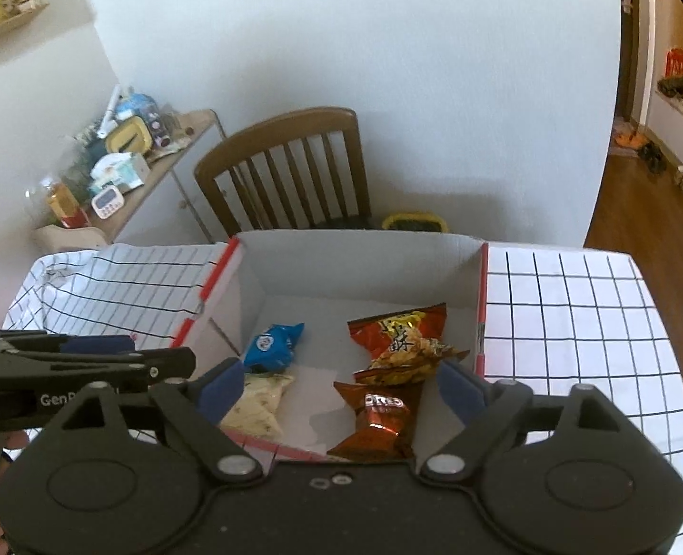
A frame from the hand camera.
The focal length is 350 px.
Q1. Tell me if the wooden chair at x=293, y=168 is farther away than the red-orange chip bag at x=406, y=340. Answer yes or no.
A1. Yes.

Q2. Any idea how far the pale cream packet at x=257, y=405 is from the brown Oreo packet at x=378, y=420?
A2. About 12.4 cm.

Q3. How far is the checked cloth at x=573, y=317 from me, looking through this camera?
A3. About 35.0 cm.

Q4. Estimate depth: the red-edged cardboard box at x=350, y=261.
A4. About 38.6 cm.

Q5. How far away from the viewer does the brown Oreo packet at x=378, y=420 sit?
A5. About 28.3 cm.

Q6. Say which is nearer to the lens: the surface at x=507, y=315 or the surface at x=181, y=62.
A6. The surface at x=507, y=315.

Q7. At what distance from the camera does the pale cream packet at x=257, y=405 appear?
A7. About 32.9 cm.

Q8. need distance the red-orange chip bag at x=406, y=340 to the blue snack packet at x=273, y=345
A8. About 13.8 cm.

